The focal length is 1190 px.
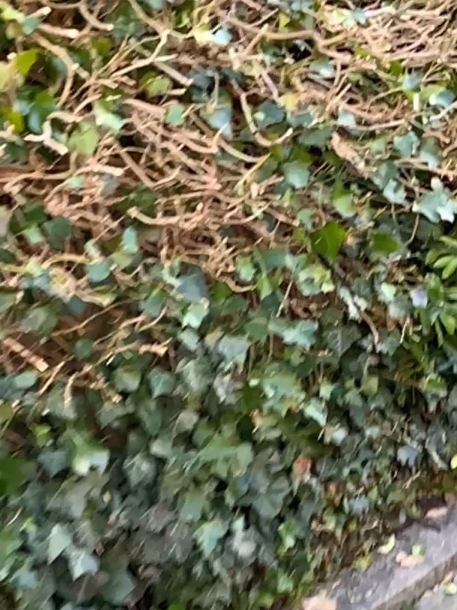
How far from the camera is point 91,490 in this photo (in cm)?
216

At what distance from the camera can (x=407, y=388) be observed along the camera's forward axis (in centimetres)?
278

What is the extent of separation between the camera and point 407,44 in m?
2.74

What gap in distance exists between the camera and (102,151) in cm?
208

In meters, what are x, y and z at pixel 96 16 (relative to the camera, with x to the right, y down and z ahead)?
(-0.23, -0.51, 2.21)

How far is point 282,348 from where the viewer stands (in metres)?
2.45

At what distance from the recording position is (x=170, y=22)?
2.29 m

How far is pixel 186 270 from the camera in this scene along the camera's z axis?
2.25 metres

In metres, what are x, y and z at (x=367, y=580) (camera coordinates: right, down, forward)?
(0.32, 0.63, 2.70)

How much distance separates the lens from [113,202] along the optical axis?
2.10m

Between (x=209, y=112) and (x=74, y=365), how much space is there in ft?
1.90

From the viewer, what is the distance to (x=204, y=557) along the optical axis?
239cm

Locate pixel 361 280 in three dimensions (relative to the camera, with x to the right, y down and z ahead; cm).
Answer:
(29, -5, 261)
